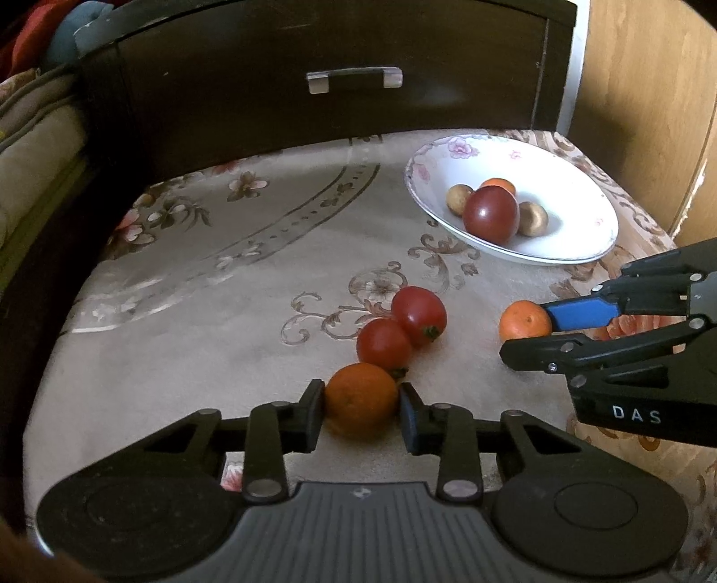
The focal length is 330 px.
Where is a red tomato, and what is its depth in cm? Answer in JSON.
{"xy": [416, 308], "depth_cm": 16.4}
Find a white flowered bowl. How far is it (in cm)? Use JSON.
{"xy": [581, 233], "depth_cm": 21.2}
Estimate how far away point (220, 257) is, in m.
0.22
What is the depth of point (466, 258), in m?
0.22
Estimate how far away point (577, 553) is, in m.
0.03
